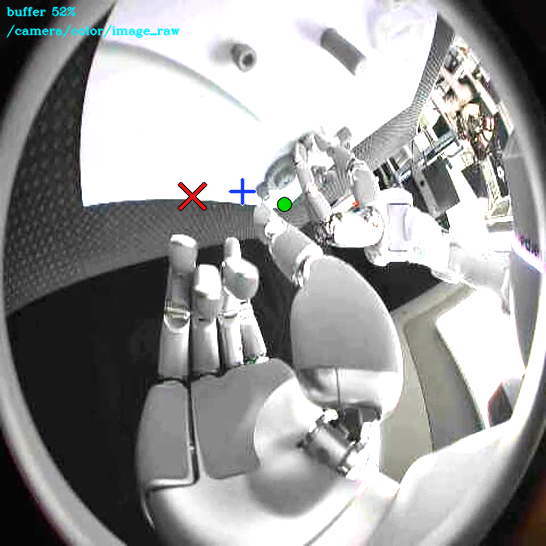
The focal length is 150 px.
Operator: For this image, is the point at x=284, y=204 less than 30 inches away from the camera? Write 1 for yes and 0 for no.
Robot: 1
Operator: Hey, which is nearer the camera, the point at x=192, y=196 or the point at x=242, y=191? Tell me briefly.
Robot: Should be the point at x=192, y=196.
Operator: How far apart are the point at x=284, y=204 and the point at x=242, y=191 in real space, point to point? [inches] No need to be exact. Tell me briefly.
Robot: About 7 inches.
